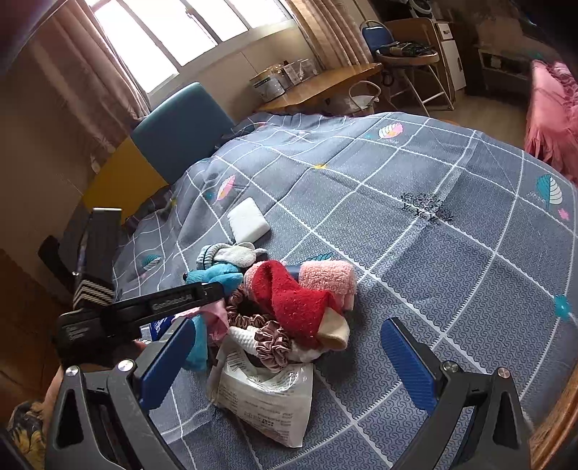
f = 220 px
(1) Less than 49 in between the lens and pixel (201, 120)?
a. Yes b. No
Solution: a. Yes
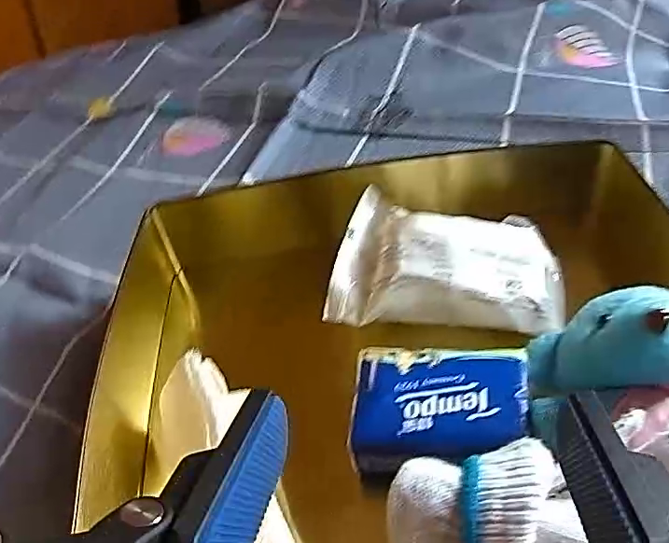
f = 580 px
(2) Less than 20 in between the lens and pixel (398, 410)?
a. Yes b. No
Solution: a. Yes
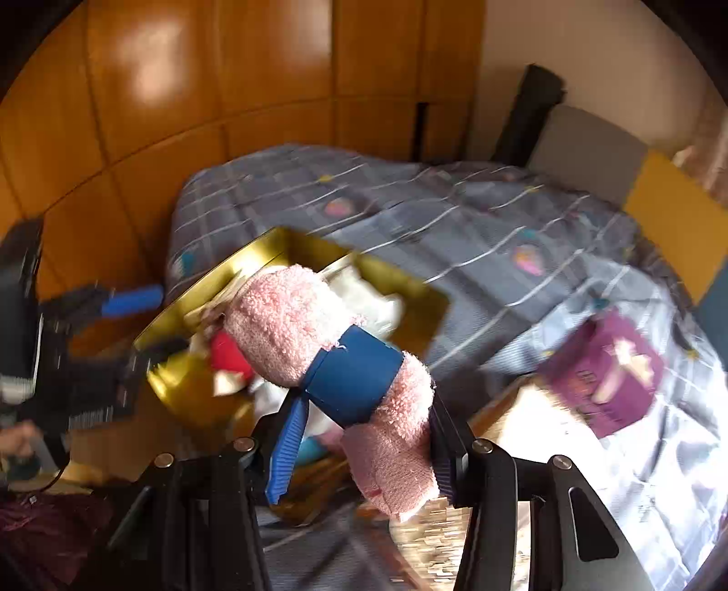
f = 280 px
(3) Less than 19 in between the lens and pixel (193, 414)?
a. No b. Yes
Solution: b. Yes
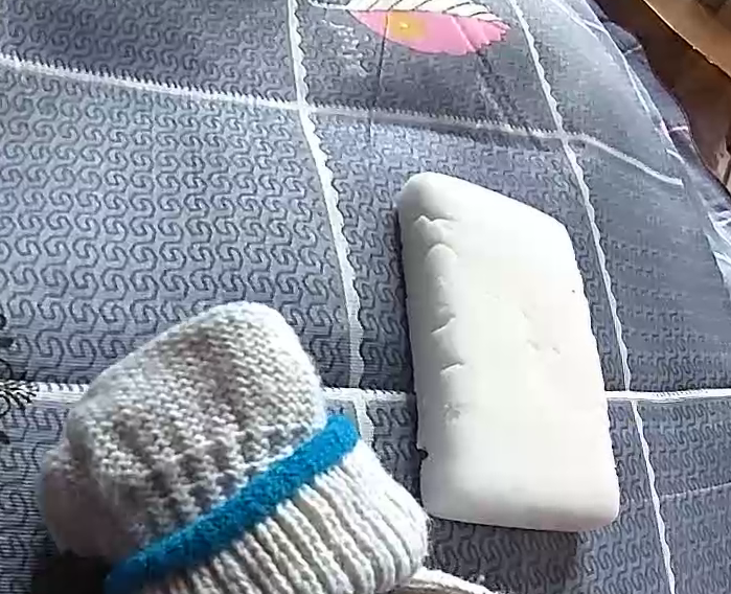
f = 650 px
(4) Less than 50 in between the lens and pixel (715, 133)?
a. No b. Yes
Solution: b. Yes
